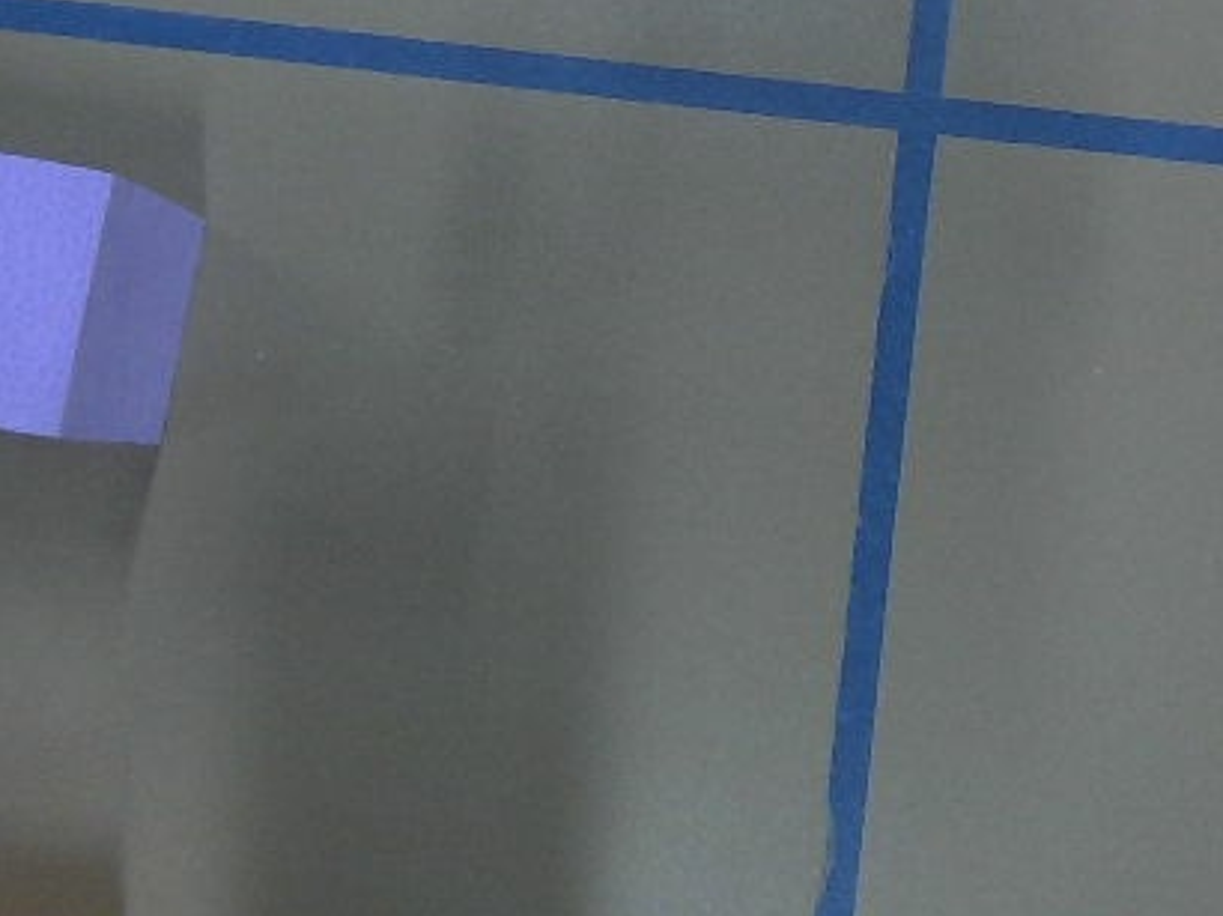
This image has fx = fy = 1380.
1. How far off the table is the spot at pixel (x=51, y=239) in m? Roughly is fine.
0.06
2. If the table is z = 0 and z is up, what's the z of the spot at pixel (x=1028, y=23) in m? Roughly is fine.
0.00
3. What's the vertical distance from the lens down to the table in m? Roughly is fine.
0.37
